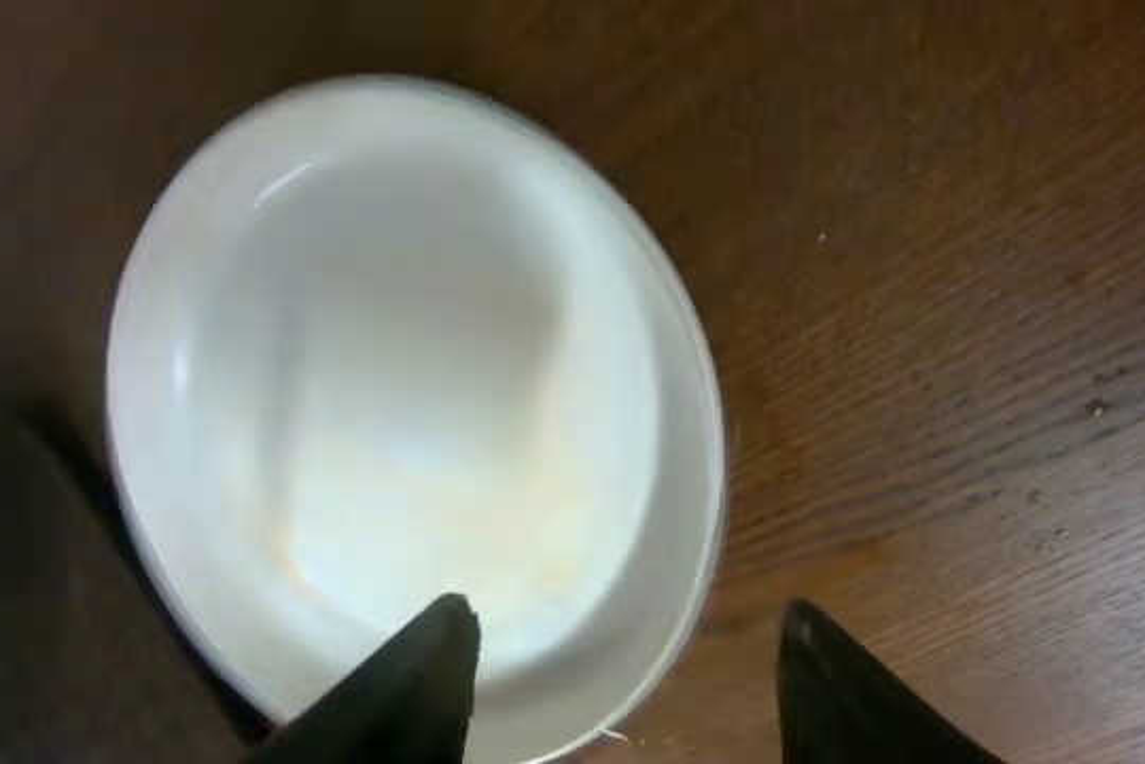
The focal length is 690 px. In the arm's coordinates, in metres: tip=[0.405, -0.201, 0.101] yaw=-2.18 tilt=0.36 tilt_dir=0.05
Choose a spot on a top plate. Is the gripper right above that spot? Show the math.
Top plate: pixel (393, 404)
Going straight down, the gripper lands at: (697, 467)
Gap right in the picture ≈ -0.095 m
Gap up in the picture ≈ 0.009 m
Picture right, in the arm's axes = (cos(yaw), sin(yaw)) = (cos(-2.18), sin(-2.18)) = (-0.572, -0.820)
Picture up, in the arm's axes = (-sin(yaw), cos(yaw)) = (0.820, -0.572)
Move = gap right * picture right + gap up * picture up = -0.095 * (-0.572, -0.820) + 0.009 * (0.820, -0.572) = (0.062, 0.073) m
Target = tip + move = (0.405, -0.201) + (0.062, 0.073) = (0.467, -0.128) m
Distance to move = sqrt(0.062^2 + 0.073^2) = 0.096 m
Lined up (within 0.02 m)? 0.096 >= 0.02, so no
